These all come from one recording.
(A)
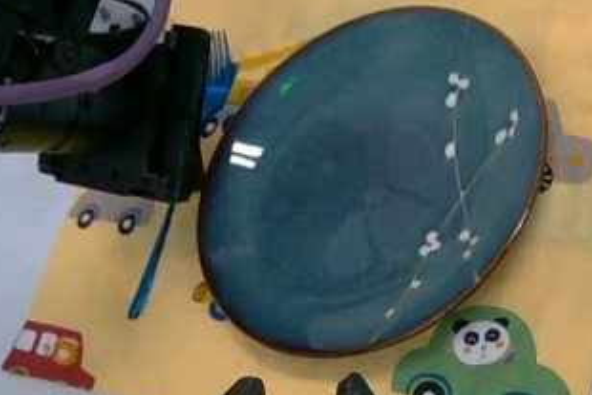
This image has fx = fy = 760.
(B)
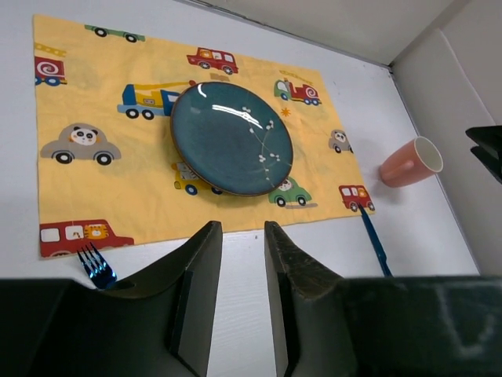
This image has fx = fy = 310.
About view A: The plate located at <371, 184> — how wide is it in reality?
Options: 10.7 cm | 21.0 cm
21.0 cm
